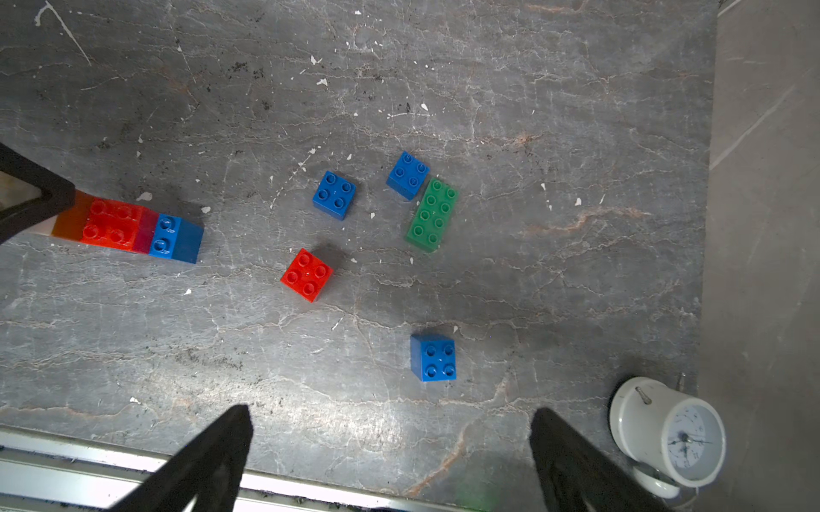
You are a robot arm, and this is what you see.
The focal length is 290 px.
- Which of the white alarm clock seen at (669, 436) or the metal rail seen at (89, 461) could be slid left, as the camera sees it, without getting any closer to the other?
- the metal rail
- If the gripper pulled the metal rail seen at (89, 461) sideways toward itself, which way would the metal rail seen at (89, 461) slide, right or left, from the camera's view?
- right
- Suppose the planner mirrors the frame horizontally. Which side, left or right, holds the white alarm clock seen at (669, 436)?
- left
